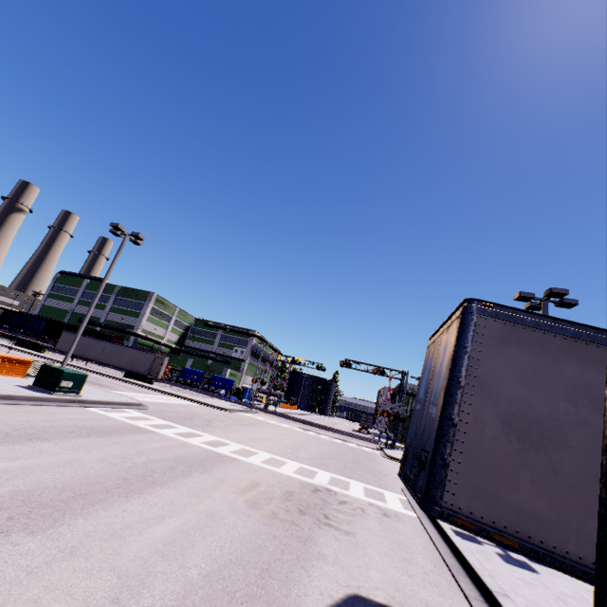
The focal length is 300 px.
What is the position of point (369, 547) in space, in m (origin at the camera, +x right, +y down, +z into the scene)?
(1.48, 5.49, 6.83)

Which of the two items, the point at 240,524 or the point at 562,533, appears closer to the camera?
the point at 562,533

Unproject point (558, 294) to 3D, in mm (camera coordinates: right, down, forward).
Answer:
(11439, -405, 13633)

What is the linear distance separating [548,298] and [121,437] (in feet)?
61.6

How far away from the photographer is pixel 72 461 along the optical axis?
726 centimetres

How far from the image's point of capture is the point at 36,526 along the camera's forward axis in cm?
447

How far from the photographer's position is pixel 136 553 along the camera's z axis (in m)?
4.46

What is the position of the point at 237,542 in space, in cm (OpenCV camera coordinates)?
(-121, 437, 555)

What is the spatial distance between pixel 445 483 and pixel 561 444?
145cm

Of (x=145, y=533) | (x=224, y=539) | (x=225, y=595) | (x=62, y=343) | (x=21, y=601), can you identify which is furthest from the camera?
(x=62, y=343)

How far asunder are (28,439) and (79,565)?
5.88 m

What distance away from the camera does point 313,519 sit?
25.1ft

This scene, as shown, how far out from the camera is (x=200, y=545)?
5113mm

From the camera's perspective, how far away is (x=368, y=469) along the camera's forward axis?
17703mm

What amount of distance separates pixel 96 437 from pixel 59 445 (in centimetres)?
164

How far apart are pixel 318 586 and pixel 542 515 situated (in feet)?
11.6

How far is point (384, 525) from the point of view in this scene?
855 cm

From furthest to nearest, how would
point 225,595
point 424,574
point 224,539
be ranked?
point 424,574 → point 224,539 → point 225,595

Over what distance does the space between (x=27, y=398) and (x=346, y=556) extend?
512 inches

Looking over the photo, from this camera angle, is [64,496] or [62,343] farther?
[62,343]

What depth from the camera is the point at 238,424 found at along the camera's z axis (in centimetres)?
2227

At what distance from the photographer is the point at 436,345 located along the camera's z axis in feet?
18.6

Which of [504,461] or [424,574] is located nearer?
[504,461]
